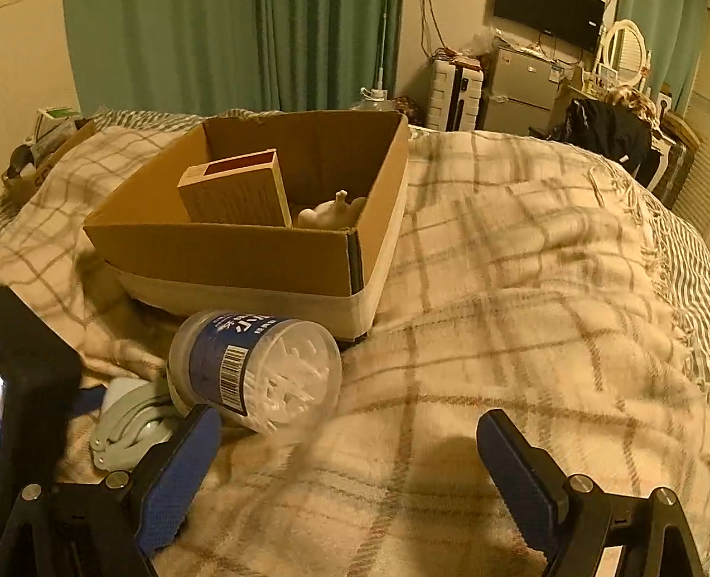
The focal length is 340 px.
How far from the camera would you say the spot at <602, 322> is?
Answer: 6.6 in
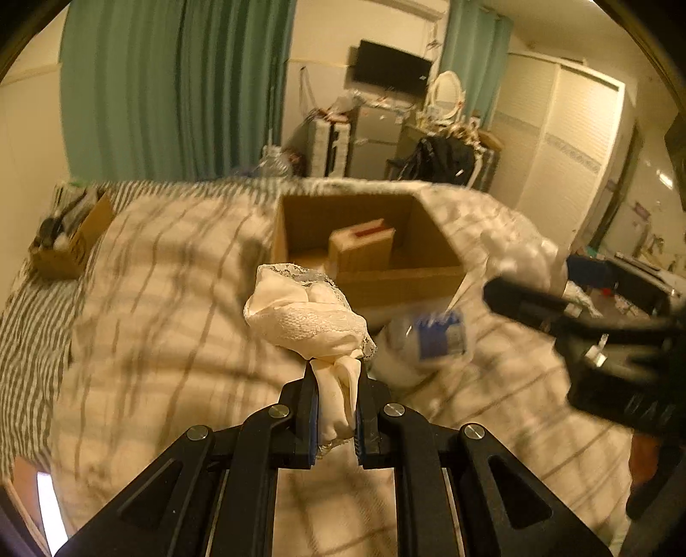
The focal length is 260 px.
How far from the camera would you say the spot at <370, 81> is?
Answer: 69.3 in
